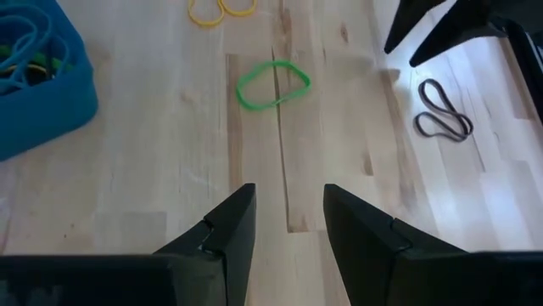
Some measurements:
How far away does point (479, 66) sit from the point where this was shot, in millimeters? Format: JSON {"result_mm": 350}
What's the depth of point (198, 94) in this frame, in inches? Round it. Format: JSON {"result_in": 9}
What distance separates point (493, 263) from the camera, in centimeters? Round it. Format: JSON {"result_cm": 4}
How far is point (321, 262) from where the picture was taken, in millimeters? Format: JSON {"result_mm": 212}
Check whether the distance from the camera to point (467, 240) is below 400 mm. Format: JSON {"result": true}
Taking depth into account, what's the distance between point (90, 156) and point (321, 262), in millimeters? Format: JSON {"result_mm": 183}
